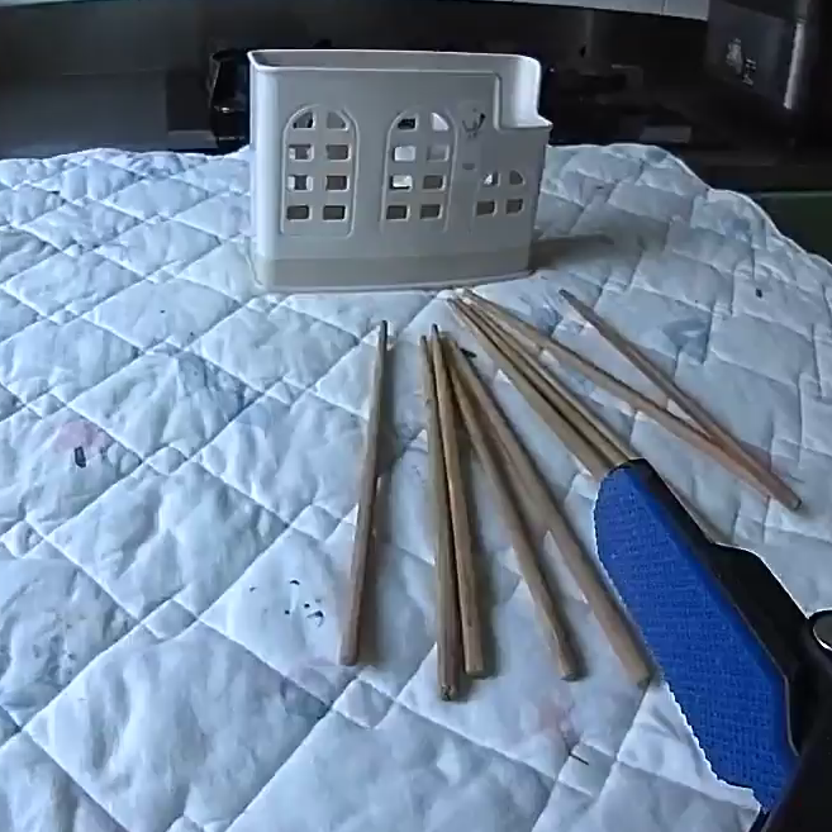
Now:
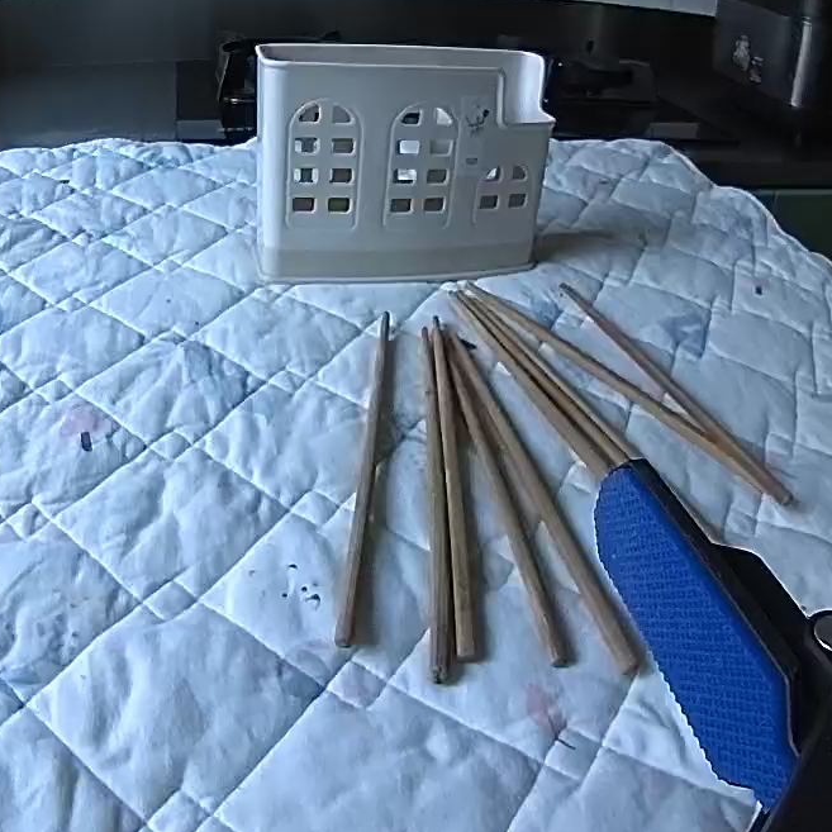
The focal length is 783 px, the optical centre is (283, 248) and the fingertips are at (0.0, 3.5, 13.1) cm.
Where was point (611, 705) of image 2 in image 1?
[623, 719]
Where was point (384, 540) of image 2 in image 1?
[388, 554]
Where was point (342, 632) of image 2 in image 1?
[347, 650]
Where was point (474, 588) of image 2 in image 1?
[481, 602]
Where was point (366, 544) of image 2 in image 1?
[370, 558]
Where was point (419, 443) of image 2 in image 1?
[421, 454]
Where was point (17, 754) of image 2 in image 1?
[14, 780]
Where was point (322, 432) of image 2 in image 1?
[321, 444]
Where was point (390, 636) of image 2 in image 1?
[396, 653]
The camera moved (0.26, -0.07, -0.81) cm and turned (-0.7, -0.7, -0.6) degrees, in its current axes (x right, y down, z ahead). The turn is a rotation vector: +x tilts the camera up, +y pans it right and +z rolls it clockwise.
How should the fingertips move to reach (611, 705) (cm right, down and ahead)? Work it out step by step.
Same point in image 1: (623, 719)
Lens distortion: too large to triangulate
Estimated depth ≈ 21.9 cm
Right of the camera ≈ 11.3 cm
Down from the camera ≈ 15.8 cm
Offset = (right, down, depth) - fingertips = (11.3, 15.8, 21.9) - (0.0, 3.5, 13.1) = (11.3, 12.3, 8.8) cm
If I closed now, would that point be between the fingertips? no
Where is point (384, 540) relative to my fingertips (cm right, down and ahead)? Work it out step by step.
Same point in image 1: (388, 554)
Lens distortion: noticeable, but triangulation still works here
With the camera's turn undone = (388, 554) rotated by (0.7, 0.7, 0.6) degrees = (394, 545)
Shift in x = 394 - 384 = 10 px
Pixels from centre = 394 - 283 = 111 px
Depth = (focal length · move right - pixels from centre · move ahead) / shift = (783 · 0.26 - 111 · (-0.81)) / 10 = (203.58 - (-89.91)) / 10 = 293.49 / 10 = 29.3 cm
Right of the camera ≈ 4.0 cm
Down from the camera ≈ 11.6 cm
Offset = (right, down, depth) - fingertips = (4.0, 11.6, 29.3) - (0.0, 3.5, 13.1) = (4.0, 8.1, 16.2) cm
If I closed now, would that point be between the fingertips? no
